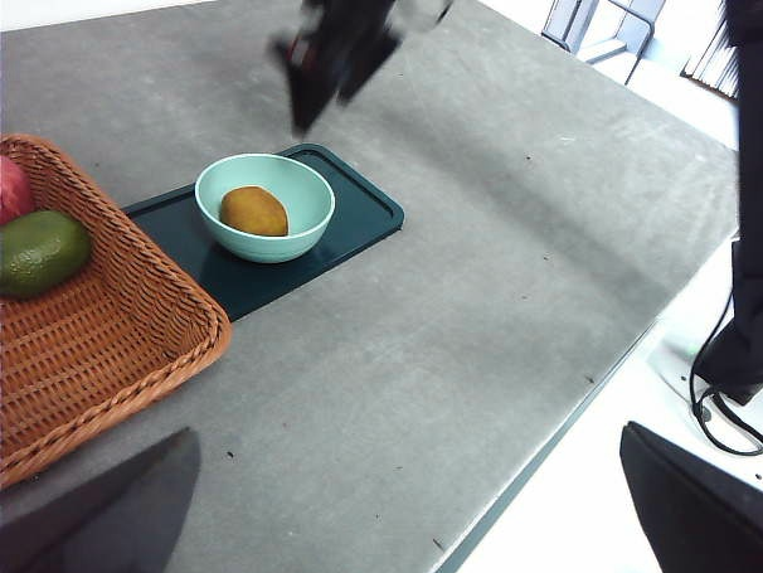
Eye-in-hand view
Which side would I find the green fruit @ (x=45, y=244) on relative to my fingers, left or right?
=> left
How far is the green fruit @ (x=45, y=244) beyond where the jaws currently end, along the gripper axis? [cm] Number only.
=> 30.4
